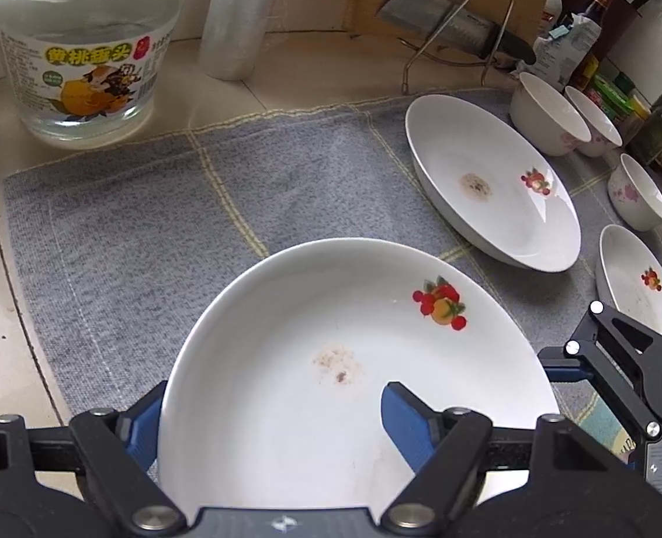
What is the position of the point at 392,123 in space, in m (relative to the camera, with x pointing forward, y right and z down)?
(0.360, 0.055, -0.125)

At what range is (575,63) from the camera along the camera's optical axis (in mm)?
568

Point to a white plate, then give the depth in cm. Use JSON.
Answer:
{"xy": [347, 361], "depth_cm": 17.8}

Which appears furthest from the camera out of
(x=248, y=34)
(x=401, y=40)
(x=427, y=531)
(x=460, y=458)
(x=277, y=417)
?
(x=401, y=40)

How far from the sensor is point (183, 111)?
279mm

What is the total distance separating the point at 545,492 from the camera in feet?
0.20

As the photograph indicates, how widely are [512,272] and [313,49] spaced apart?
0.28 meters

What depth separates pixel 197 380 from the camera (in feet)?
0.44

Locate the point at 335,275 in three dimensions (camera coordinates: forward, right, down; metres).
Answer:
(0.179, 0.002, 0.002)

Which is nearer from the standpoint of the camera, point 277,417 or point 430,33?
point 277,417

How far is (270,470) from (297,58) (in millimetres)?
350

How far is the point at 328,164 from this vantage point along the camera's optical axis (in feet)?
0.97

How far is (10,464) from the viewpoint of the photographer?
0.06 m

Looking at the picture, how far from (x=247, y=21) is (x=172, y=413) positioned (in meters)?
0.28

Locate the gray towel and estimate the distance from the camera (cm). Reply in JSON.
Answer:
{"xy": [149, 220], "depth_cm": 22.3}

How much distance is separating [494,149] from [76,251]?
359mm

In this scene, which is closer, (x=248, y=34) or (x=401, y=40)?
(x=248, y=34)

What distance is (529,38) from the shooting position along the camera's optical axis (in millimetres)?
497

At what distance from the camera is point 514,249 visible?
325 millimetres
